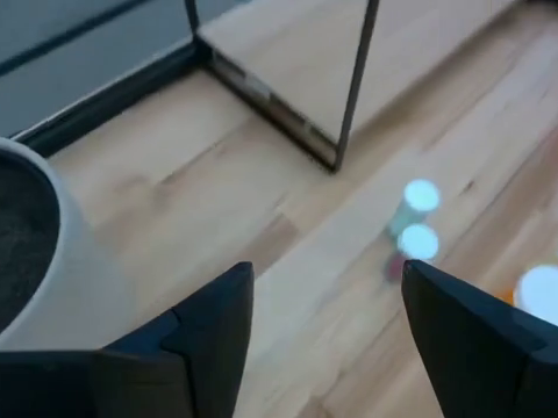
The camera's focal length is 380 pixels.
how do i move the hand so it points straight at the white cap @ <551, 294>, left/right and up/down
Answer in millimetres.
right: 160 mm; down: 79 mm

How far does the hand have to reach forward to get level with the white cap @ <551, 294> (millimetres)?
approximately 118 mm

